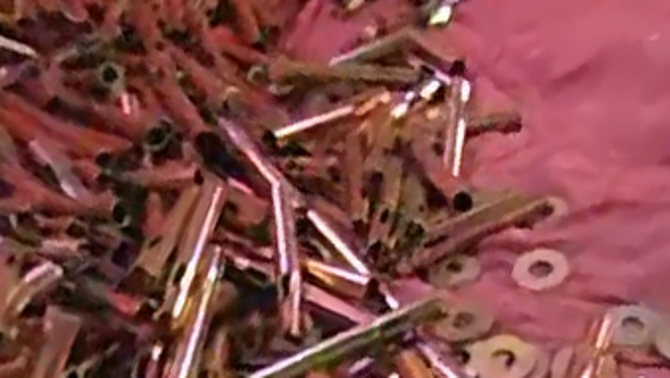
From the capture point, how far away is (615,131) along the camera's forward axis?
0.56m

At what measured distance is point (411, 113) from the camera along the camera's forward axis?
2.042ft

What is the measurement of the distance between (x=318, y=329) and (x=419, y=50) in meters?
0.24

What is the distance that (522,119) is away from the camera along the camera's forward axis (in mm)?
599

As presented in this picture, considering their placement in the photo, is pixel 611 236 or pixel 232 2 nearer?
pixel 611 236

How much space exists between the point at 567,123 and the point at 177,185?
0.643 feet

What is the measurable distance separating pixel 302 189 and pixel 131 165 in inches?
3.20

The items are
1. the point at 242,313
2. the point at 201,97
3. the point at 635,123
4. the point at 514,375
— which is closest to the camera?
the point at 514,375

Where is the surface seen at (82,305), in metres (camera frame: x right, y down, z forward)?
(-0.097, 0.045, 0.454)

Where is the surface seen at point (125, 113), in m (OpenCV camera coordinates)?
(-0.103, -0.037, 0.580)

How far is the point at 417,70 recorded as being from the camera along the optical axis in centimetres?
64.9

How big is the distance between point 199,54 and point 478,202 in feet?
0.79

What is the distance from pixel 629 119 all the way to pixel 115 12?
0.33 metres

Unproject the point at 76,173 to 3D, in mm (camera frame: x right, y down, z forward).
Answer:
(-116, -7, 532)

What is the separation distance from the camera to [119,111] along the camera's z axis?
0.58 meters

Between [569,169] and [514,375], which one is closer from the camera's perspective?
[514,375]

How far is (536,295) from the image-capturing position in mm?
483

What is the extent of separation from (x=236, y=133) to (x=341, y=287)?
5.19 inches

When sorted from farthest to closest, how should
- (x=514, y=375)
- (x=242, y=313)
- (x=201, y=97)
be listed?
(x=201, y=97)
(x=242, y=313)
(x=514, y=375)

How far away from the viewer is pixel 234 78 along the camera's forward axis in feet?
2.21

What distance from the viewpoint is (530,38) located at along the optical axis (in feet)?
2.17

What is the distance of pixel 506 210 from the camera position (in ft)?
1.72

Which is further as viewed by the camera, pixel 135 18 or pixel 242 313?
pixel 135 18
